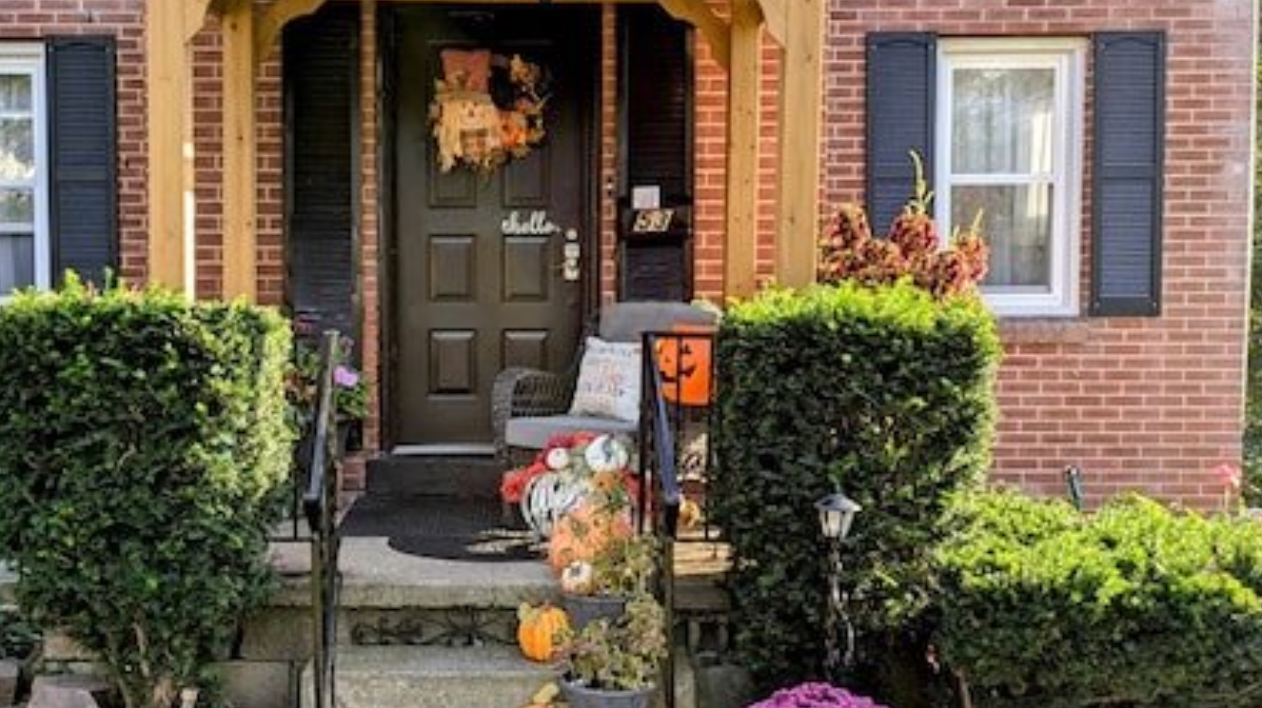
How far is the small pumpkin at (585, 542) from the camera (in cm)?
393.3
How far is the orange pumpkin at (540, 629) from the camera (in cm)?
382.2
